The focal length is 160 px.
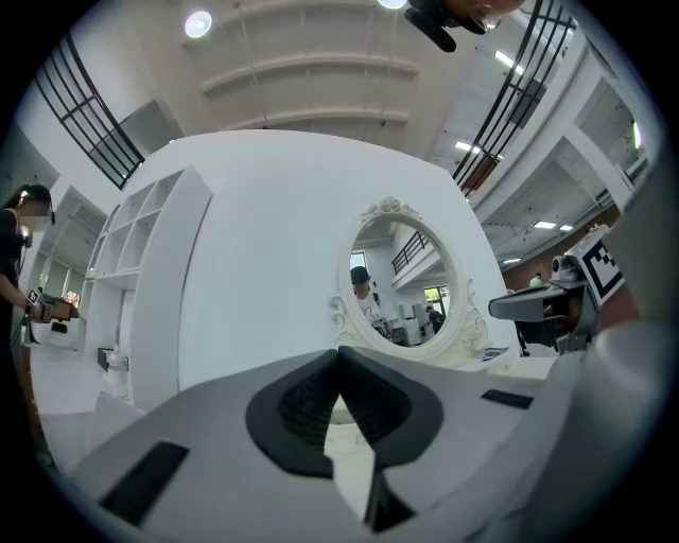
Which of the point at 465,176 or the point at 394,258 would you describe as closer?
the point at 394,258

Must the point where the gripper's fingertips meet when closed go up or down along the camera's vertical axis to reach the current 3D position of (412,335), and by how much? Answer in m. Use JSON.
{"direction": "down", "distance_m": 0.207}

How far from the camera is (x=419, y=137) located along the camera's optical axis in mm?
3583

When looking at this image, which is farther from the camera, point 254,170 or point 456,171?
point 456,171

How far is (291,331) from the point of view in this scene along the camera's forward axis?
0.55m

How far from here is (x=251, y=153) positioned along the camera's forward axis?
100.1 centimetres

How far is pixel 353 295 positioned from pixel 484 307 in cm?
60.2

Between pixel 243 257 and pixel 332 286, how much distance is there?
1.404ft

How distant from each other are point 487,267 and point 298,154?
1.36 meters

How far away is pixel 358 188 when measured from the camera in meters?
0.81

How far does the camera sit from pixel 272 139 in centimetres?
108.0

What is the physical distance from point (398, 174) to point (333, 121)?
4.31m

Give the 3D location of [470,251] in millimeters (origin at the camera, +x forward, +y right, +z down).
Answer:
(689, 688, -86)

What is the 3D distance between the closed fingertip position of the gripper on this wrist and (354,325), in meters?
0.45

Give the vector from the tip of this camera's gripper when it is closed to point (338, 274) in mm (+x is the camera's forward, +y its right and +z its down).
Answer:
(488, -4, -32)

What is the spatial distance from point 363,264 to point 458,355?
21.18 inches

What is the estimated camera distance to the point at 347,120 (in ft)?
11.29

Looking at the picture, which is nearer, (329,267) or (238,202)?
(329,267)

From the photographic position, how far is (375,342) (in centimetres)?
50.8

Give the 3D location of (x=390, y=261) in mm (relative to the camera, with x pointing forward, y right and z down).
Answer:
(687, 235, -31)

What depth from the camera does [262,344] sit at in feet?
1.75

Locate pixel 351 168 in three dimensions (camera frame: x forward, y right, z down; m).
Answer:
(0.886, 0.085, -0.616)

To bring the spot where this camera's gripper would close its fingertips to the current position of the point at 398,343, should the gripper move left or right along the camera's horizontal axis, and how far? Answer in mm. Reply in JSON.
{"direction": "right", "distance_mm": 218}

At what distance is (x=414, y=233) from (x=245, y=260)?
2.626 feet

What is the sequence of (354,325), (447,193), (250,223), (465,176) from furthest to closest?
(465,176) → (447,193) → (250,223) → (354,325)

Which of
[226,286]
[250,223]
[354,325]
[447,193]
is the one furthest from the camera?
[447,193]

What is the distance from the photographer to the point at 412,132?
3663mm
